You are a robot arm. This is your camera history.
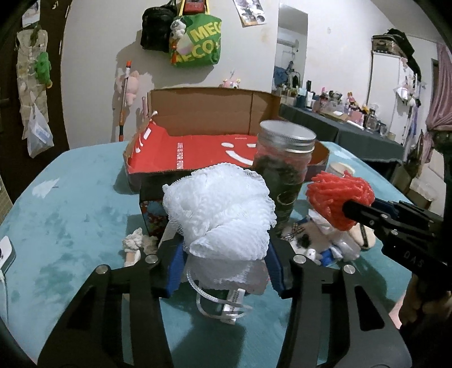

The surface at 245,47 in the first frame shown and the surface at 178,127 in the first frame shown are 40.4 inches apart.
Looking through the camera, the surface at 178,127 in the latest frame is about 18.1 inches away.
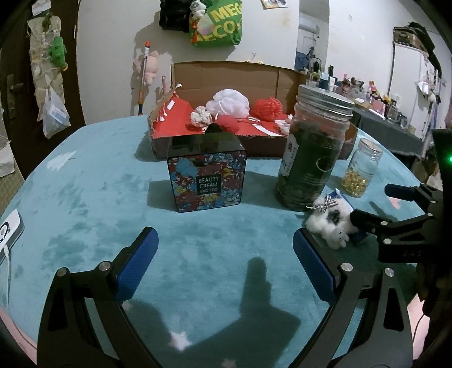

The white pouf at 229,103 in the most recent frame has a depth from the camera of 13.6 inches.
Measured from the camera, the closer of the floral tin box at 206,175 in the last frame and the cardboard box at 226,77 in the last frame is the floral tin box.
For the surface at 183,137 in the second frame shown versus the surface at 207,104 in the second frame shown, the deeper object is the surface at 207,104 in the second frame shown.
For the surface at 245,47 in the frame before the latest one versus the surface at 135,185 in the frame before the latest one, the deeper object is the surface at 245,47 in the frame before the latest one.
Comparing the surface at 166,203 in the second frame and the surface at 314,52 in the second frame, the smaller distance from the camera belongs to the surface at 166,203 in the second frame.
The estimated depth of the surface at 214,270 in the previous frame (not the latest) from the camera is 3.6 inches.
